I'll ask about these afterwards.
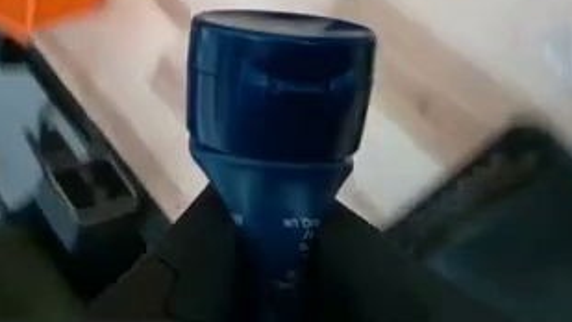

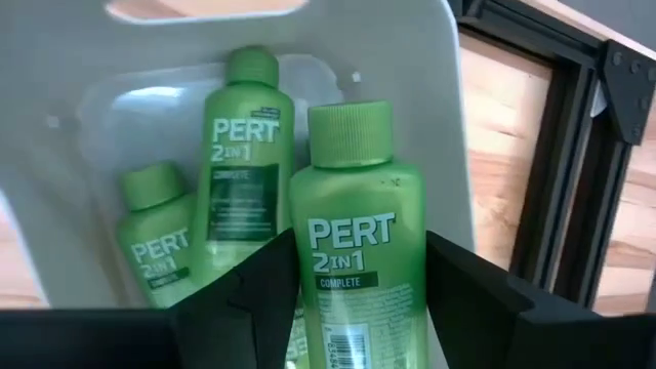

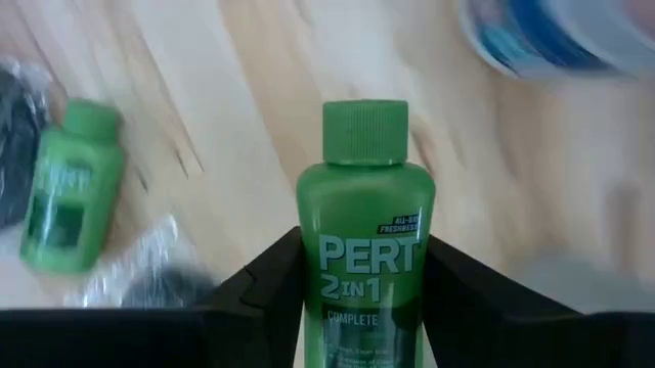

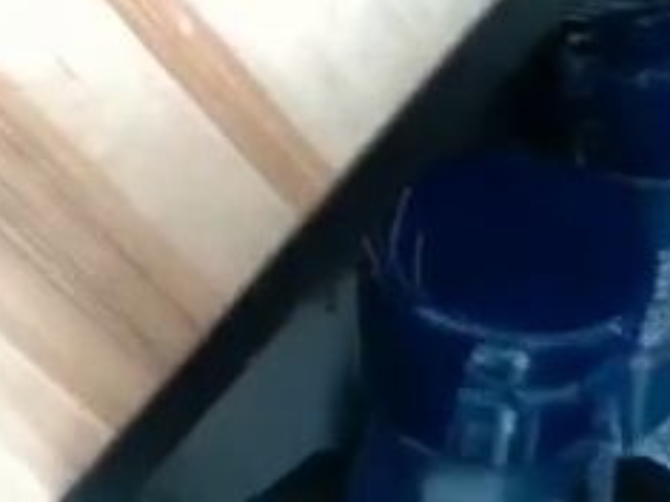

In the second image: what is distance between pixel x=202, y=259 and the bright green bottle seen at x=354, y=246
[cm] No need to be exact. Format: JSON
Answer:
{"answer_cm": 7}
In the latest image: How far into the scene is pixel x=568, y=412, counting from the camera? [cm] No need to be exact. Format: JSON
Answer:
{"answer_cm": 9}
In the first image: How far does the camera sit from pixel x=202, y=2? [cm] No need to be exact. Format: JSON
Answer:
{"answer_cm": 31}
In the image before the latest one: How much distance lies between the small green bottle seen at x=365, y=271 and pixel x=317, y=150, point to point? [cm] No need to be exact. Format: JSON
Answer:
{"answer_cm": 13}
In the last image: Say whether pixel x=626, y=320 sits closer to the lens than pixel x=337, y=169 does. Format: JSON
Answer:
{"answer": true}
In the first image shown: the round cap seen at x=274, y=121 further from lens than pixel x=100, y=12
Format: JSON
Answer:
{"answer": false}
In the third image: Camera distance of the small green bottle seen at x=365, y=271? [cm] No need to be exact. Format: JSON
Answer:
{"answer_cm": 8}
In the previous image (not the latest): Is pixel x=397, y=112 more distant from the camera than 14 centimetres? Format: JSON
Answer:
{"answer": false}
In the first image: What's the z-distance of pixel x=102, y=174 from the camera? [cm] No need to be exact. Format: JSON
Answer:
{"answer_cm": 35}
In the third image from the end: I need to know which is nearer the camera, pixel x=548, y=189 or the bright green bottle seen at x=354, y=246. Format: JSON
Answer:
{"answer": "bright green bottle seen at x=354, y=246"}
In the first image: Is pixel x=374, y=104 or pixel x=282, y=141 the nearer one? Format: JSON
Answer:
{"answer": "pixel x=282, y=141"}
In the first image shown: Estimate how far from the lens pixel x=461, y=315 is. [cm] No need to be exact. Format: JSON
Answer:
{"answer_cm": 7}
